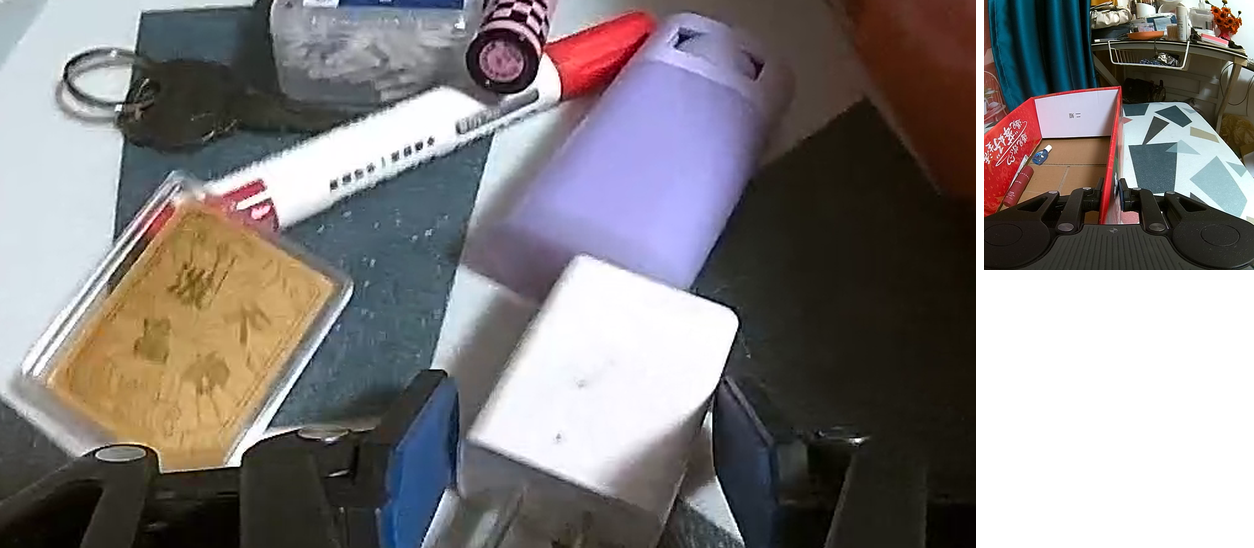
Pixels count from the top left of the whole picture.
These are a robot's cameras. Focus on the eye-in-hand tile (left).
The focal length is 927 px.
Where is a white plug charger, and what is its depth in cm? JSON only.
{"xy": [602, 404], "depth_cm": 14.0}
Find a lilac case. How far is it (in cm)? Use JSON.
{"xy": [636, 156], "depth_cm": 19.5}
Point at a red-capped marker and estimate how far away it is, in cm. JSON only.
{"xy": [428, 132], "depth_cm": 20.8}
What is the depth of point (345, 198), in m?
0.206
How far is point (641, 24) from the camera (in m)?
0.245
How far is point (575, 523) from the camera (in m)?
0.142
